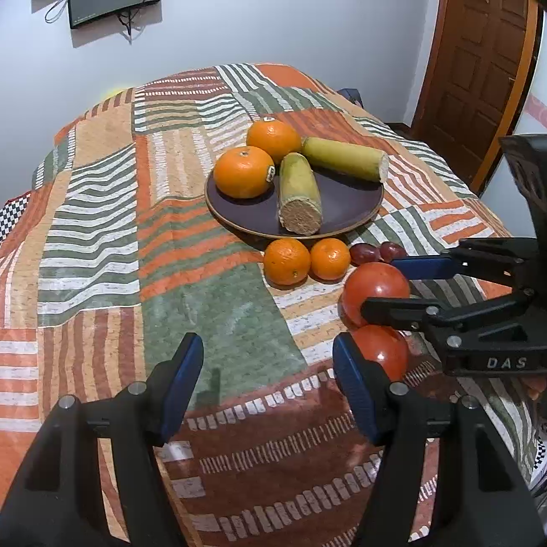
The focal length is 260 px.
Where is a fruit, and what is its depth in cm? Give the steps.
Location: (243, 171)
Endpoints: (213, 176), (275, 169)
Size in the image = sqrt((275 - 213)^2 + (176 - 169)^2) = 62 px
Real size: about 6.2 cm
Distance = focal length * real size / size in the image = 260 * 6.2 / 62 = 26.0 cm
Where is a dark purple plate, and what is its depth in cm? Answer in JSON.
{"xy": [351, 202], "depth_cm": 25.6}
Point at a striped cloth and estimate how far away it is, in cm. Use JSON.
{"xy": [117, 261], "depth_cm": 22.5}
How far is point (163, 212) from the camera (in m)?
0.248
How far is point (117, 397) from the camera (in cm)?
6.7
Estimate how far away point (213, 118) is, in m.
0.391
